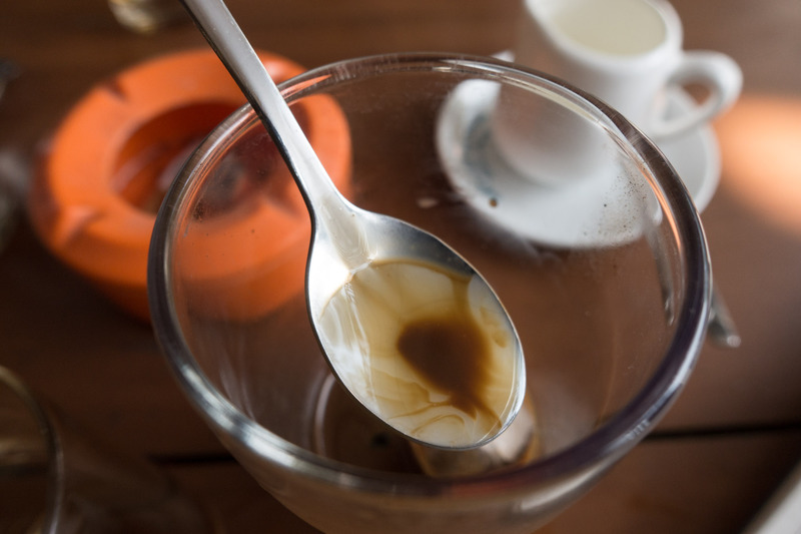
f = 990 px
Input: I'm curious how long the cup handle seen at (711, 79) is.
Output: I make the cup handle seen at (711, 79) about 1.4 inches.
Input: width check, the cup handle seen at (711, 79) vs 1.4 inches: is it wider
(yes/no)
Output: no
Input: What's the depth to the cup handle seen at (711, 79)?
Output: The cup handle seen at (711, 79) sits about 13.0 inches away.
